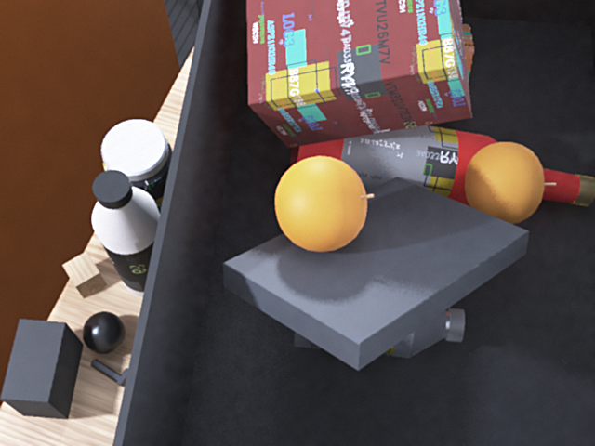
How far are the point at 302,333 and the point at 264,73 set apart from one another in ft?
0.71

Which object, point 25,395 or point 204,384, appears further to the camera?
point 204,384

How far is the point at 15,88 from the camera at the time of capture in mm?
1195

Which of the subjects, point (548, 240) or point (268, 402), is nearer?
point (268, 402)

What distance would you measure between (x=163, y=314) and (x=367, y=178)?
0.841ft

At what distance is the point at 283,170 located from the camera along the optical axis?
2.822 feet

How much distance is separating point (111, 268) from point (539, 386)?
0.43m

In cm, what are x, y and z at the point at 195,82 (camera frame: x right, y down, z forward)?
(-8.1, -11.2, 65.1)

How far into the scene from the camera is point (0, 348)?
1408mm

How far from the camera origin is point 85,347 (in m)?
0.78

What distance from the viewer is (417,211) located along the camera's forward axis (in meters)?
0.71

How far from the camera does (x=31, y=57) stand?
120.8cm

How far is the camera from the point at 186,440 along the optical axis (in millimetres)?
738

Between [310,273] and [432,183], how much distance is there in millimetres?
205

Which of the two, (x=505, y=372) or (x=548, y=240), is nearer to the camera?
(x=505, y=372)

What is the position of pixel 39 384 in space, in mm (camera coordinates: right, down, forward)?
(-221, 138, 700)

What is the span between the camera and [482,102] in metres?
0.90

